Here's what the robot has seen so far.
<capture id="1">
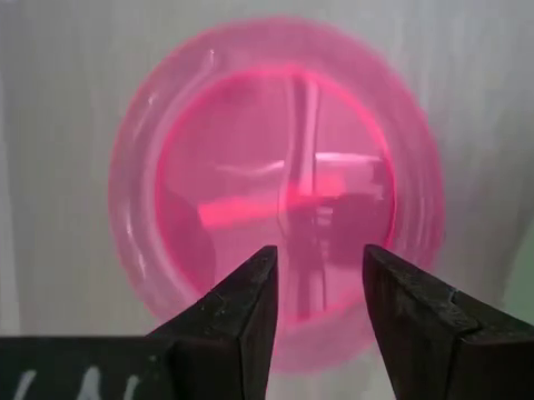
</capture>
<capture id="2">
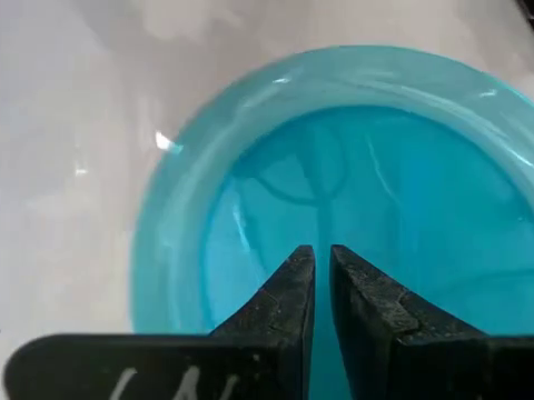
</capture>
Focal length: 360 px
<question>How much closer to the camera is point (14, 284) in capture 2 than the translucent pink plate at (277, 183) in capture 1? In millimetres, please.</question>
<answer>43 millimeters</answer>
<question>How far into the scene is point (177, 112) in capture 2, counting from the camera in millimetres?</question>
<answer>152 millimeters</answer>
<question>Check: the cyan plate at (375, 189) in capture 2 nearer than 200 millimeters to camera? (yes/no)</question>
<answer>Yes</answer>
